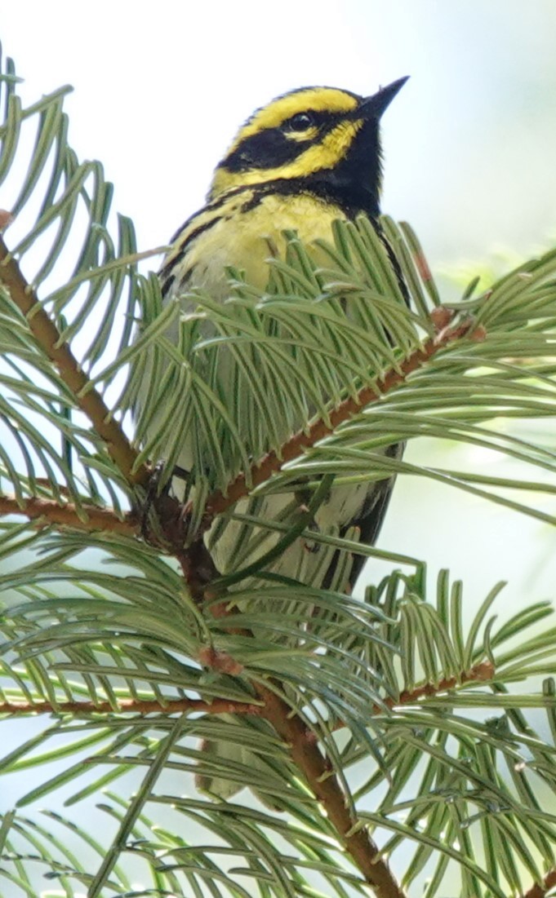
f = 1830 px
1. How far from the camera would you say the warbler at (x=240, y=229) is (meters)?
0.267 metres
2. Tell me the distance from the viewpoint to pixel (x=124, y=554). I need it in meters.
0.176 metres
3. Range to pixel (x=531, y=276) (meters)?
0.165 metres
